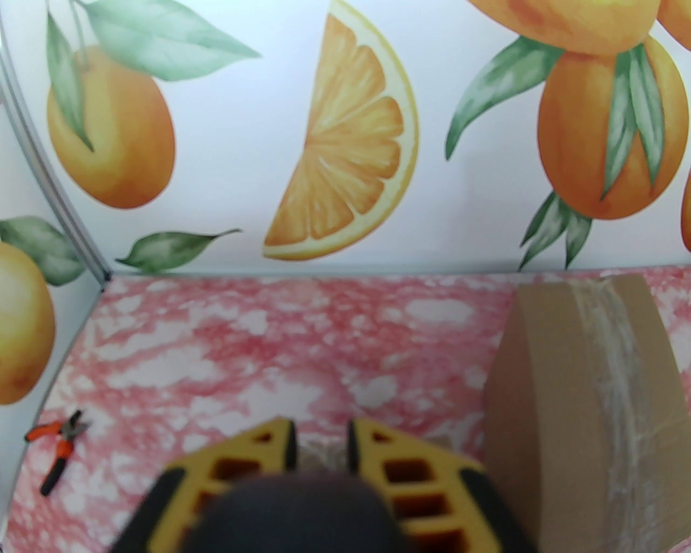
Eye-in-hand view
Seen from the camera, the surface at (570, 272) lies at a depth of 17 inches.
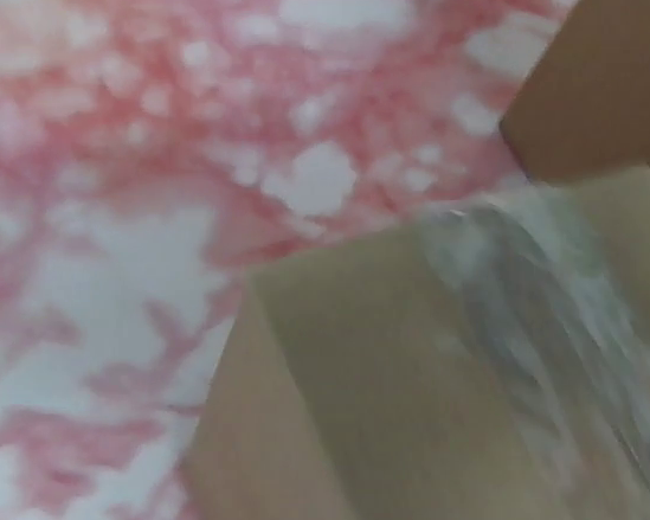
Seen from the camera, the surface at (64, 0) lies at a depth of 16 inches.
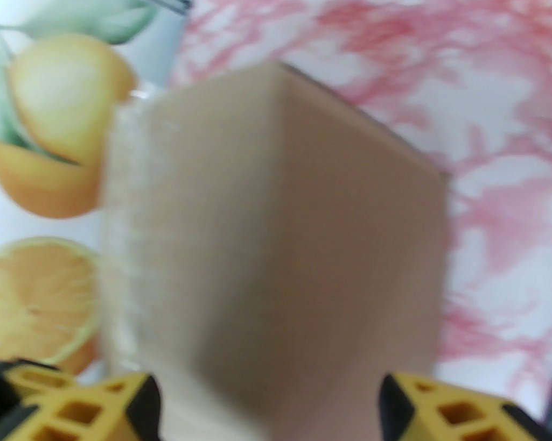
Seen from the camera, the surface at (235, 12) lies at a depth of 15 inches.
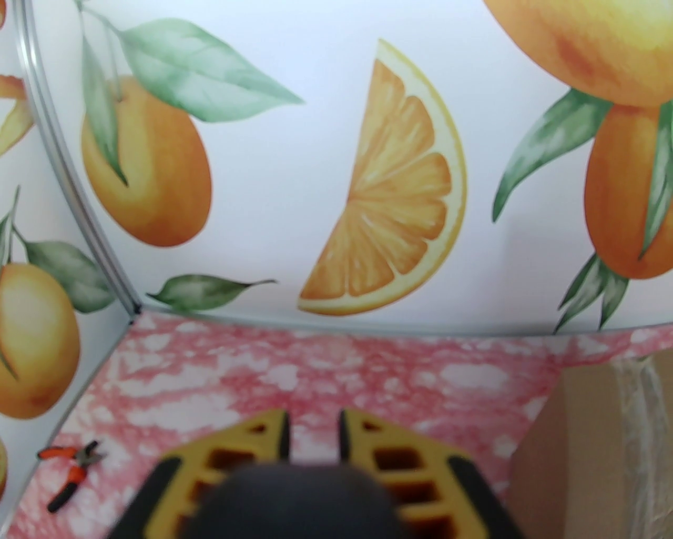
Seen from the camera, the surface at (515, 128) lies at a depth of 11 inches.
